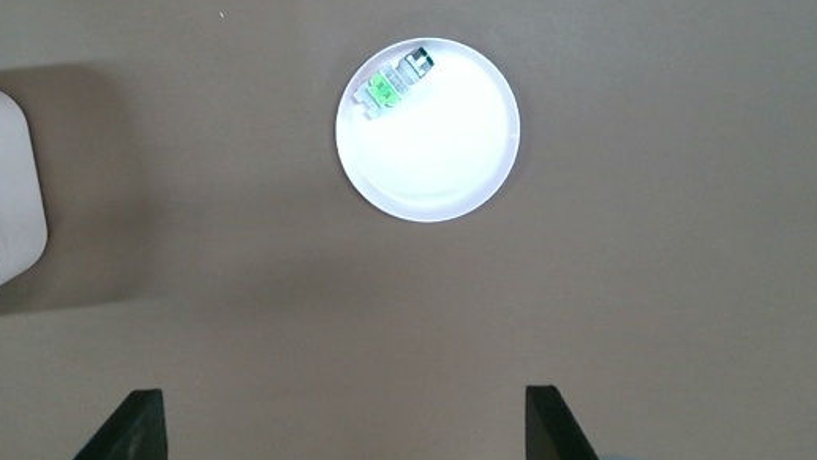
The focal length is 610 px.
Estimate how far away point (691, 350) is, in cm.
65.0
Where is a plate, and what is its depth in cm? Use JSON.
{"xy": [425, 162], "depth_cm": 62.9}
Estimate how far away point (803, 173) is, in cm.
62.5
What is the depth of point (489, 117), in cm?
62.0
